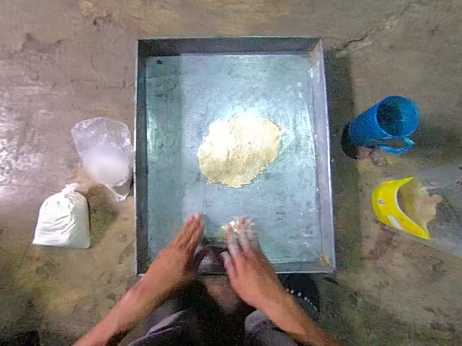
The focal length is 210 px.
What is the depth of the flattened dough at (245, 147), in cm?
49.6
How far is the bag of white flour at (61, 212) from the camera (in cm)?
46.1
